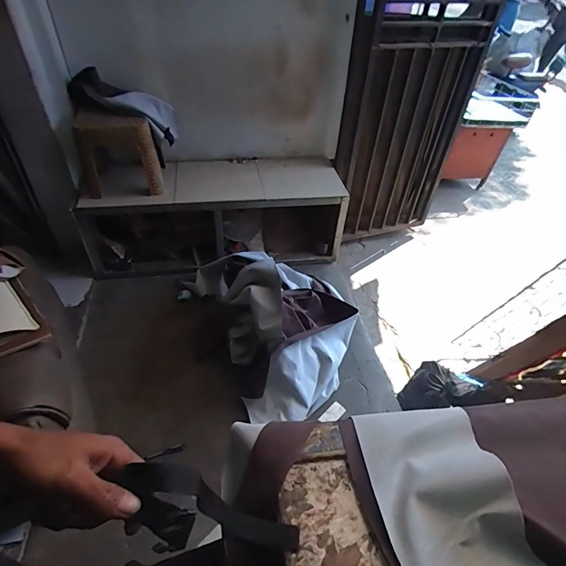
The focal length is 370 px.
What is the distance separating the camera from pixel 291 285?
1.537 meters

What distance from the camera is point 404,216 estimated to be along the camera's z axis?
229.8 cm

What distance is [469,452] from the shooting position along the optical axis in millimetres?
509

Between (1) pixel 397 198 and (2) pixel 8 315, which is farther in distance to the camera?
(1) pixel 397 198

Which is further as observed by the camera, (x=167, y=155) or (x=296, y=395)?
(x=167, y=155)

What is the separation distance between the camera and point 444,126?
1.989 m

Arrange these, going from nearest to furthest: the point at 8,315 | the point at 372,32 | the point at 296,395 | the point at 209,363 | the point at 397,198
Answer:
the point at 8,315, the point at 296,395, the point at 209,363, the point at 372,32, the point at 397,198

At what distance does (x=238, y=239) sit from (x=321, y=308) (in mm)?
606

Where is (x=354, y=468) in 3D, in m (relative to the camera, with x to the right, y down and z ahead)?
(0.098, 0.255, 0.503)

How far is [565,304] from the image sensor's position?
1.238 meters

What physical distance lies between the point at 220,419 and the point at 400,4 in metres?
1.841

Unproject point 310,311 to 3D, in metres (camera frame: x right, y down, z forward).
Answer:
(0.112, 0.114, 1.477)

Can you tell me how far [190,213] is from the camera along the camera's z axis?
5.255 feet

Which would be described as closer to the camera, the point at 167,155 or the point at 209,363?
the point at 209,363

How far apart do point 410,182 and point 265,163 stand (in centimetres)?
89.6

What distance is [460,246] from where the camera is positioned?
8.178 ft

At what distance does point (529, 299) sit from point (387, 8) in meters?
1.321

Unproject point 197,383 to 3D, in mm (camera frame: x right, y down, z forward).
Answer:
(-326, 380, 1388)

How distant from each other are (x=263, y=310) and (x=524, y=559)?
0.934 m

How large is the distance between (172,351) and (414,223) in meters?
1.734

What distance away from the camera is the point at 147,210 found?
1.531 m

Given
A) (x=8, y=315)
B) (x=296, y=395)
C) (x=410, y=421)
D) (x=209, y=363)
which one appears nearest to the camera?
(x=410, y=421)

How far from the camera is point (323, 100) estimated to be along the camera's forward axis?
68.46 inches
